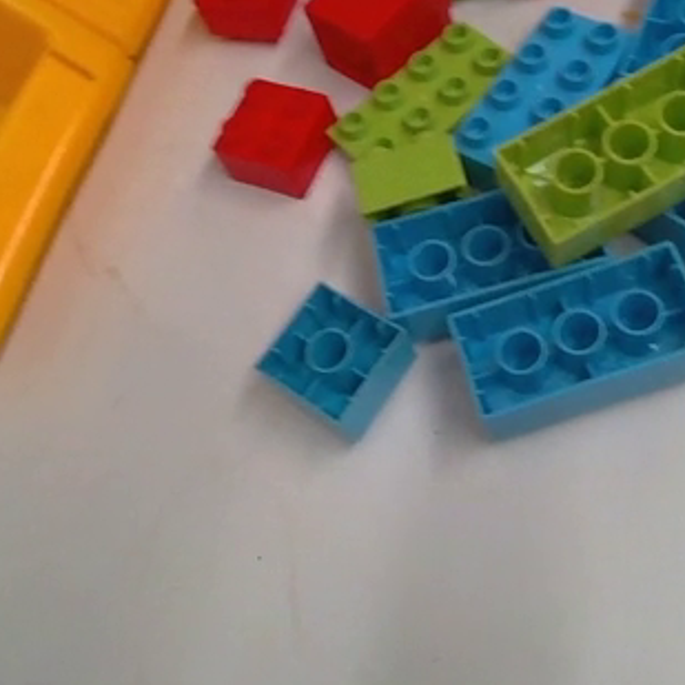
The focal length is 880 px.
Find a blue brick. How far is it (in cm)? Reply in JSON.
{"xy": [606, 333], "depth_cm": 23.6}
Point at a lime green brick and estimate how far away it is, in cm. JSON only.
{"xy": [595, 171], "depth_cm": 22.7}
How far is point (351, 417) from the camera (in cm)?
23.7
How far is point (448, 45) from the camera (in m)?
0.298
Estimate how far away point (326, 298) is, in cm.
25.7
